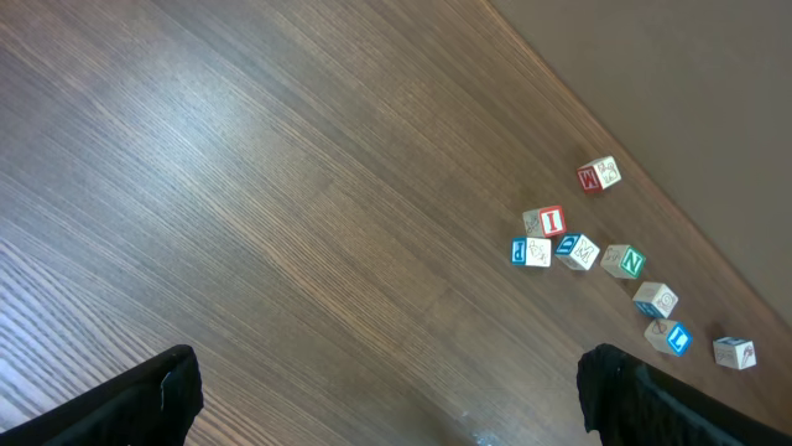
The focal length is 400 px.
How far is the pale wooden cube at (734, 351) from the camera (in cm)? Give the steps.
Physical size ≈ 3.8 cm
Endpoints: (734, 337), (734, 368)
Size in pixels = 368 − 337 = 31 px
Distance from the camera = focal length × physical size / size in pixels = 400 × 3.8 / 31 = 49.0 cm
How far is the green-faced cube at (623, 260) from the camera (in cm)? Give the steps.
Physical size ≈ 4.0 cm
Endpoints: (616, 276), (630, 246)
Size in pixels = √((630 − 616)² + (276 − 246)²) = 33 px
Distance from the camera = focal length × physical size / size in pixels = 400 × 4.0 / 33 = 48.5 cm
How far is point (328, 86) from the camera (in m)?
0.415
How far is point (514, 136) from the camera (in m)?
0.470
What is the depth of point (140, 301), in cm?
35.4
